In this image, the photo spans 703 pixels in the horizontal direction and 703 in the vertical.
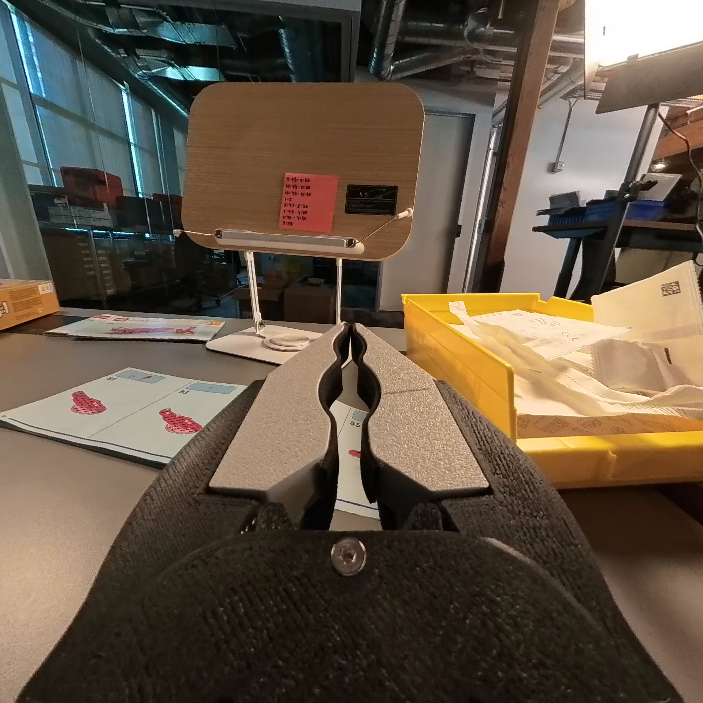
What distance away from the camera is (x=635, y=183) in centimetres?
58.6

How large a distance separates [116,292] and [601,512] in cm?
433.6

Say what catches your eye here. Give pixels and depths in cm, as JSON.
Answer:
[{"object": "booklet", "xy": [125, 410], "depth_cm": 27.7}, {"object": "table", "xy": [76, 513], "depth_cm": 17.7}]

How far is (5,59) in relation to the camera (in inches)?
110.41

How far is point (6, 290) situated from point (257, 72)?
463.5cm

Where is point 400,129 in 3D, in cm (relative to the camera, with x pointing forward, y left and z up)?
(39.8, -6.6, 30.0)

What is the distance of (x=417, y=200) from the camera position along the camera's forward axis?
3.77m

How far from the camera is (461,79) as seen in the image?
10.740ft

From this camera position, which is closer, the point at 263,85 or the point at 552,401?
the point at 552,401

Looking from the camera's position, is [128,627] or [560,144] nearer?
[128,627]

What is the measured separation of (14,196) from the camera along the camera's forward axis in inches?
100.32

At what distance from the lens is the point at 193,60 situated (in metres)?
3.35

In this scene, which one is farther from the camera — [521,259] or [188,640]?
[521,259]

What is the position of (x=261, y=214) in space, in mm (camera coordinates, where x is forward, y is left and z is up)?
(426, 130, 199)

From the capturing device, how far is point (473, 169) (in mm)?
3645

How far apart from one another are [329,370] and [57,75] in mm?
5541

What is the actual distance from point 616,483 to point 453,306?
0.736 ft

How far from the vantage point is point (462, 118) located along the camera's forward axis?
3495 mm
